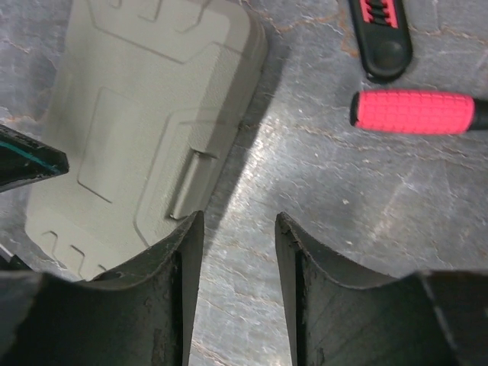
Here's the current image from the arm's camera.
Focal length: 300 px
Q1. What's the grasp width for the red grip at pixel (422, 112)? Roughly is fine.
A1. 2 cm

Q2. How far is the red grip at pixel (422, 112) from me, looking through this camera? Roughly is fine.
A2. 15 cm

